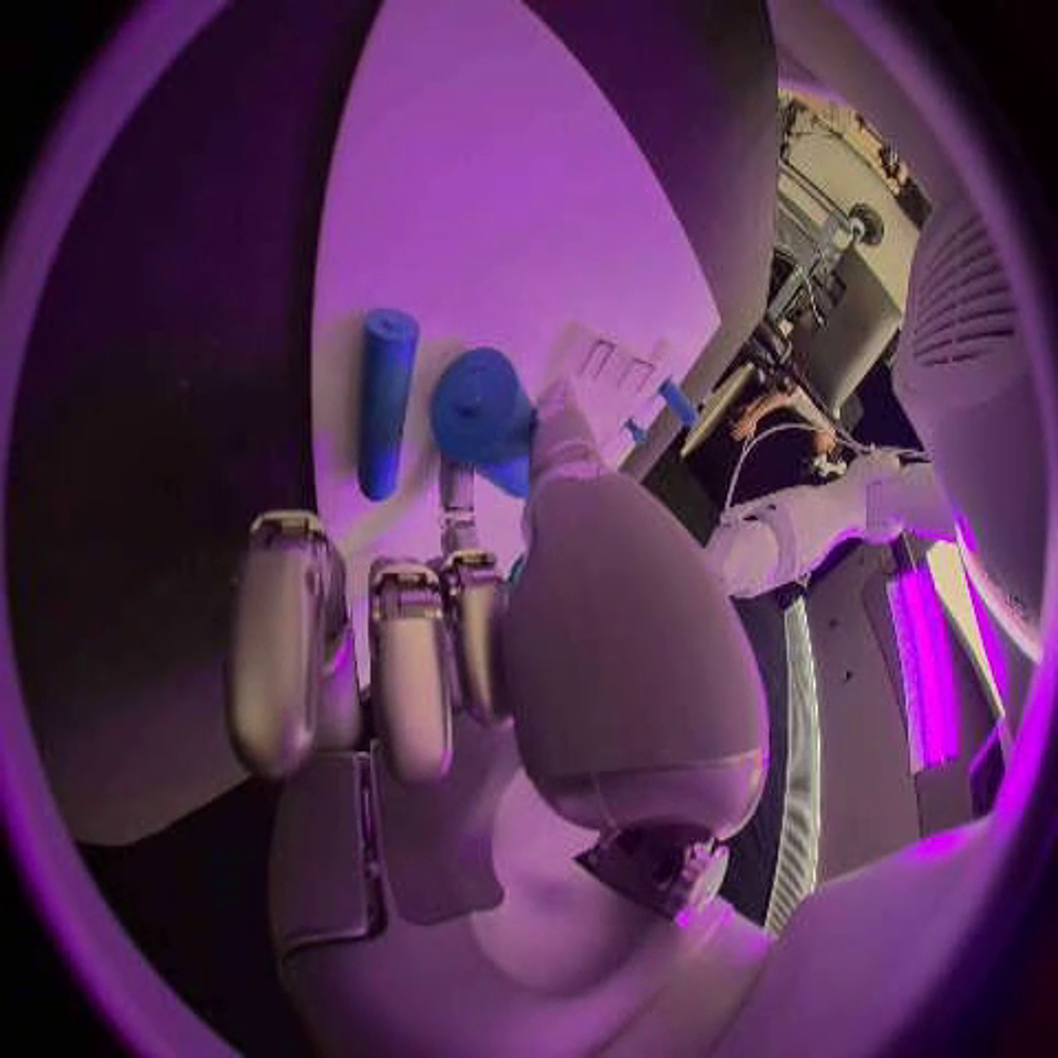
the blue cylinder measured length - 2 inches
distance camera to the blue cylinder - 3 inches
